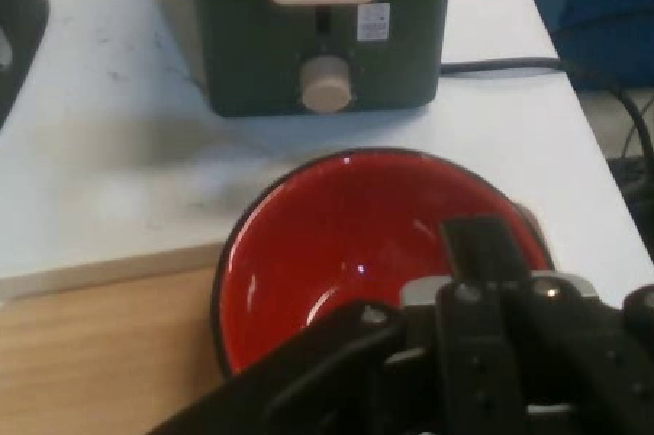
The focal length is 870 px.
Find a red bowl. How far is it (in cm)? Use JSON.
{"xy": [344, 242], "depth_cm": 44.5}
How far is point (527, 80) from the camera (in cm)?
53.8
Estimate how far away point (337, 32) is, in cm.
45.5
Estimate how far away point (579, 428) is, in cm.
11.3
